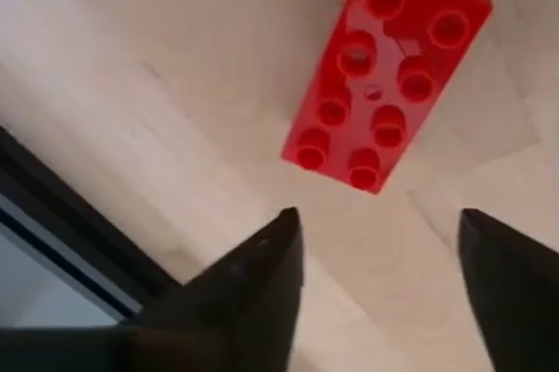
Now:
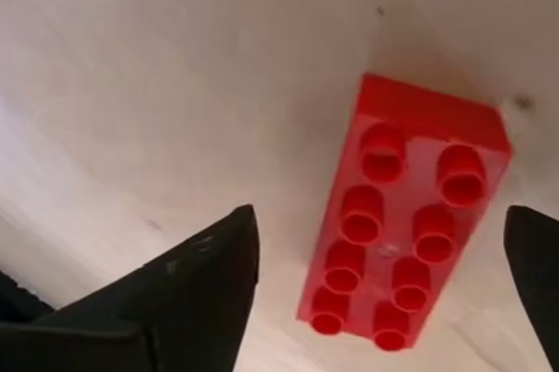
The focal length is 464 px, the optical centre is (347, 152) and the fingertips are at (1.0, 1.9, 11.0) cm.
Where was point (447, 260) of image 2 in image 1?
[425, 101]
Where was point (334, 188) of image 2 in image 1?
[332, 37]
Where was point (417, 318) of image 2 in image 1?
[389, 158]
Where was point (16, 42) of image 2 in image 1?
out of view
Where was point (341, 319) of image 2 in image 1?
[323, 154]
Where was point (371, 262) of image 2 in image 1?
[358, 99]
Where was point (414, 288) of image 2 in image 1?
[392, 127]
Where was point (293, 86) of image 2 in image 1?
out of view
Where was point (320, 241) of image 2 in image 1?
[311, 87]
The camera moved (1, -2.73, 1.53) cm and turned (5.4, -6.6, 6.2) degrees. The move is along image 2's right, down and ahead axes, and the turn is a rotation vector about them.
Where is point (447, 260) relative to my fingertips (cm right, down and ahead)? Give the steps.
Same point in image 1: (425, 101)
Lens distortion: small
Corrected for the turn = (425, 101) rotated by (-5.4, 6.6, -6.2) degrees = (477, 133)
Disparity in y = 133 - 260 = -127 px
Pixels from centre = 133 - 152 = -19 px
Depth = (focal length · move down - pixels from centre · move ahead) / disparity = (464 · (-2.73) - (-19) · 1.53) / (-127) = (-1266.72 - (-29.07)) / (-127) = -1237.65 / (-127) = 9.7 cm
Right of the camera = (x - centre x) · depth / focal length = (447 - 347) · 9.7 / 464 = 2.1 cm
Down from the camera = (y - centre y) · depth / focal length = (260 - 152) · 9.7 / 464 = 2.3 cm
Offset = (right, down, depth) - fingertips = (2.1, 2.3, 9.7) - (1.0, 1.9, 11.0) = (1.1, 0.4, -1.3) cm
Is that point where the fingertips would close? yes
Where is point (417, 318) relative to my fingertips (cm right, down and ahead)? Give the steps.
Same point in image 1: (389, 158)
Lens distortion: small
Corrected for the turn = (389, 158) rotated by (-5.4, 6.6, -6.2) degrees = (447, 195)
Disparity in y = 195 - 318 = -123 px
Pixels from centre = 195 - 152 = 43 px
Depth = (focal length · move down - pixels from centre · move ahead) / disparity = (464 · (-2.73) - 43 · 1.53) / (-123) = (-1266.72 - 65.79) / (-123) = -1332.51 / (-123) = 10.8 cm
Right of the camera = (x - centre x) · depth / focal length = (417 - 347) · 10.8 / 464 = 1.6 cm
Down from the camera = (y - centre y) · depth / focal length = (318 - 152) · 10.8 / 464 = 3.9 cm
Offset = (right, down, depth) - fingertips = (1.6, 3.9, 10.8) - (1.0, 1.9, 11.0) = (0.6, 2.0, -0.2) cm
Is that point where the fingertips would close? no
